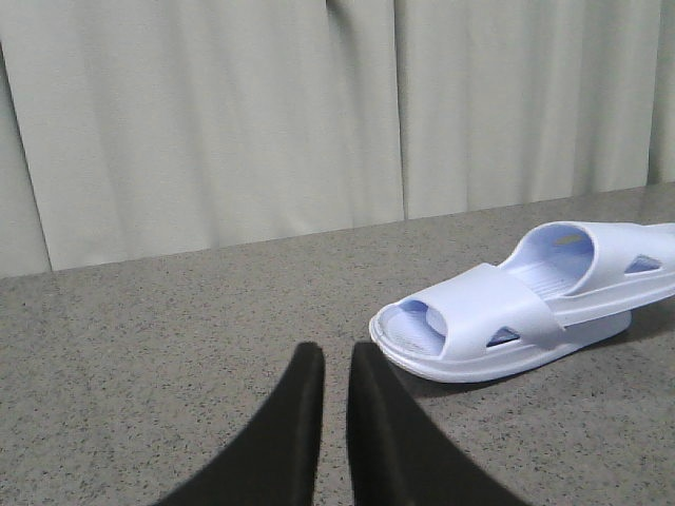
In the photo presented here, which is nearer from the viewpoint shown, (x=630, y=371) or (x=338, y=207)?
(x=630, y=371)

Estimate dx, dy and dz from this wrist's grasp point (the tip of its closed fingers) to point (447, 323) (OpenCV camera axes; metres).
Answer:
(0.078, 0.031, 0.252)

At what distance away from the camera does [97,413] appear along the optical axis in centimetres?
38.0

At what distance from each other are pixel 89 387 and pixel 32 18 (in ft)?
1.167

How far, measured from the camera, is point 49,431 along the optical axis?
36.5 centimetres

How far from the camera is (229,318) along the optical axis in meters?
0.491

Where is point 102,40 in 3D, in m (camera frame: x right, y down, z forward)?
(-0.239, -0.194, 0.533)

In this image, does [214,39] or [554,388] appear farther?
[214,39]

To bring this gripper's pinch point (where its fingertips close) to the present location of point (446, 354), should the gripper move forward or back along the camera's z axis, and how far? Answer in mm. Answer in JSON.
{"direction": "forward", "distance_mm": 238}

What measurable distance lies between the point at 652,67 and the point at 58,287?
79.1 cm

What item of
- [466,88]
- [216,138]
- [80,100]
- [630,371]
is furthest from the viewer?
[466,88]

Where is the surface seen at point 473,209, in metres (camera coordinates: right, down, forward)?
(0.190, -0.032, 0.735)

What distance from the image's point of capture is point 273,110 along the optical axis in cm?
60.7

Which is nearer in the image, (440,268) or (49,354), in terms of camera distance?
(49,354)

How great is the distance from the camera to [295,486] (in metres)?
0.063

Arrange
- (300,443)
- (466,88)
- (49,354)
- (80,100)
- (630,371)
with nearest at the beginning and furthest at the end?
(300,443) < (630,371) < (49,354) < (80,100) < (466,88)

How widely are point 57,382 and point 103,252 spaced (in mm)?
221

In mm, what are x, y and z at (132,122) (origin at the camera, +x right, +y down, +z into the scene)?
(-223, -118, 567)

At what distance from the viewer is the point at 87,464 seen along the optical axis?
0.337 m

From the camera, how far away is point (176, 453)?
34.1 cm

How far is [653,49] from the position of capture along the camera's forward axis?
699 mm

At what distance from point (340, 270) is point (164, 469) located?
0.288 meters

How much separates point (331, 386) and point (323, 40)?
1.280 ft

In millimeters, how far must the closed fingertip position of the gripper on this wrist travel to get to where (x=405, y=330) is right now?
275

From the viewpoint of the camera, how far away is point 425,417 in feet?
0.276

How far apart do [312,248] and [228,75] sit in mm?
221

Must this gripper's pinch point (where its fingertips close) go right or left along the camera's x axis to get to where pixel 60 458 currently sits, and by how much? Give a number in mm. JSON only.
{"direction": "left", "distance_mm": 181}
